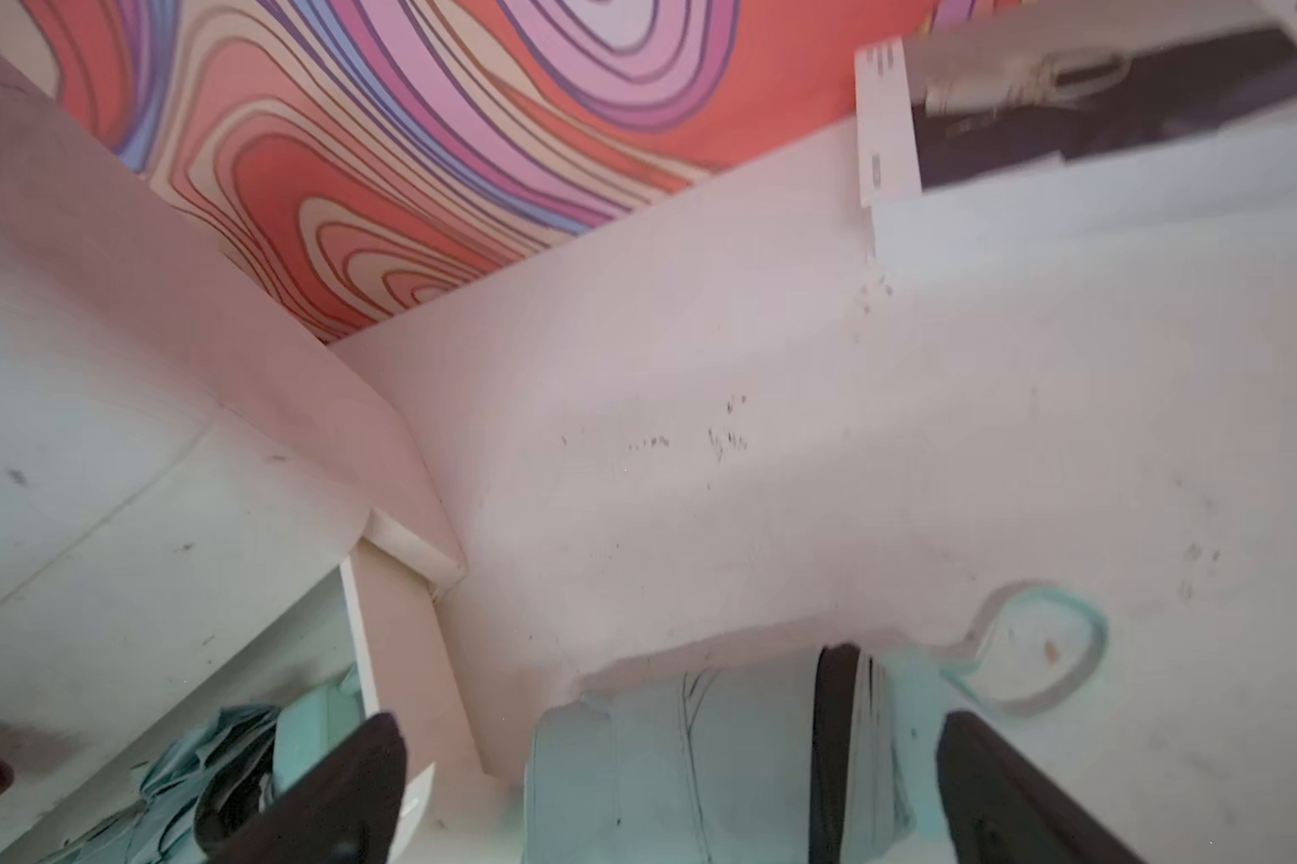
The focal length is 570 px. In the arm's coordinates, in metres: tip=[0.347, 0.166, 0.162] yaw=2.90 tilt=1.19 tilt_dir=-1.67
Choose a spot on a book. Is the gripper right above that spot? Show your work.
Book: pixel (1293, 65)
Going straight down, the gripper lands at: (807, 837)
Gap right in the image: about 0.269 m
Gap up in the image: about 0.268 m
Image right, in the arm's axes = (cos(yaw), sin(yaw)) = (cos(2.90), sin(2.90)) = (-0.971, 0.239)
Image up, in the arm's axes = (-sin(yaw), cos(yaw)) = (-0.239, -0.971)
Move = gap right * image right + gap up * image up = 0.269 * (-0.971, 0.239) + 0.268 * (-0.239, -0.971) = (-0.325, -0.196) m
New position = tip + move = (0.347, 0.166) + (-0.325, -0.196) = (0.022, -0.030) m
Distance to move = sqrt((-0.325)^2 + (-0.196)^2) = 0.380 m
Lined up (within 0.02 m)? 0.380 >= 0.02, so no
